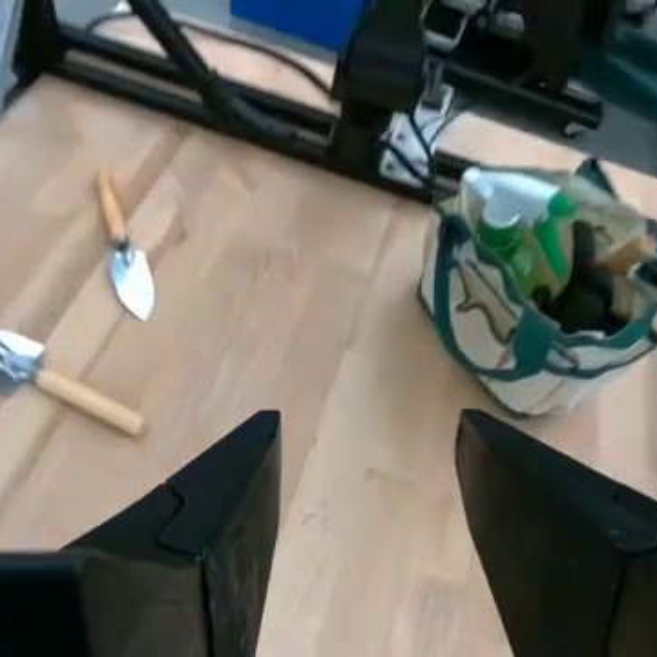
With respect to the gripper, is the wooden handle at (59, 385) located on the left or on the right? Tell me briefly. Hmm, left.
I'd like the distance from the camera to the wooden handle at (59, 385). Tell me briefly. Roughly 455 millimeters.
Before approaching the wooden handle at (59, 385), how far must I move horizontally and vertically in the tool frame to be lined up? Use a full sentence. It's 203 millimeters left and 142 millimeters down in the gripper's frame.
